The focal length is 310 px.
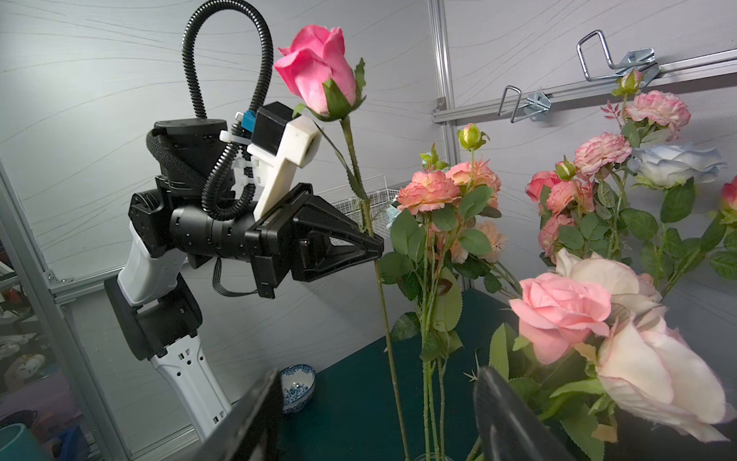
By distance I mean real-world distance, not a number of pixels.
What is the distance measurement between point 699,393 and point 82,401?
94.1cm

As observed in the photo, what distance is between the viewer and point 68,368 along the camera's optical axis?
2.126 ft

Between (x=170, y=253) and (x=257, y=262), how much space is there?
20.2cm

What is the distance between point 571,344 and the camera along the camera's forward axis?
0.675ft

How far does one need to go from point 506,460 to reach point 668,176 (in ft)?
1.495

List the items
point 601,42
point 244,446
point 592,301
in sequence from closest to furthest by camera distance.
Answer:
point 244,446, point 592,301, point 601,42

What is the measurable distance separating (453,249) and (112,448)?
0.835 metres

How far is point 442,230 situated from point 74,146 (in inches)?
27.85

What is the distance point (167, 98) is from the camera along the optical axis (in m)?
0.649

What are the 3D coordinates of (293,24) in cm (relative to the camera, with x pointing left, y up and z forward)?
(18.1, 47.1, 72.7)

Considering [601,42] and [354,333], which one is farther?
[354,333]

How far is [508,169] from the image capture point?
82.5cm

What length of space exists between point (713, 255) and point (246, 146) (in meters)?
0.593

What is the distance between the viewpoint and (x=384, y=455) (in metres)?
0.618

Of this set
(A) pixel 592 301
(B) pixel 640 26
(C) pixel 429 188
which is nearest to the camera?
(A) pixel 592 301

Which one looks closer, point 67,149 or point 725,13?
point 725,13

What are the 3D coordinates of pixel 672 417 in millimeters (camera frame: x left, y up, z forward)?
(-168, -96, 171)

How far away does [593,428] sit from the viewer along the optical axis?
246 mm

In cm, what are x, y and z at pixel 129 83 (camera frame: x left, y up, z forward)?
(47.7, 27.8, 61.7)

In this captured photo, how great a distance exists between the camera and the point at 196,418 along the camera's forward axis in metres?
0.483

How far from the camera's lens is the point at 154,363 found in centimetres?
47.9

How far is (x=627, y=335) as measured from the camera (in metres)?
0.182

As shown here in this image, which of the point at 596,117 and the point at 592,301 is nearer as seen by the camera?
the point at 592,301
